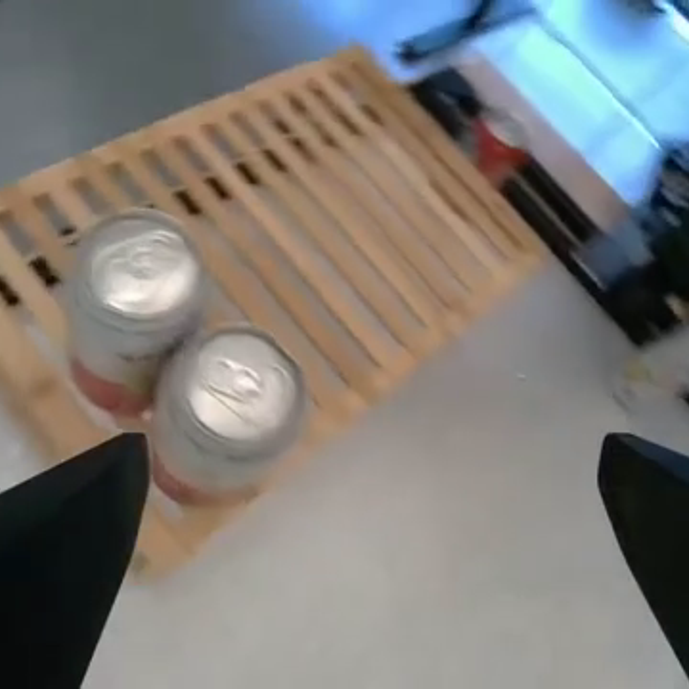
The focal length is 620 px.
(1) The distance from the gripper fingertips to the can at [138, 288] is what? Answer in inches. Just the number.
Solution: 6.8
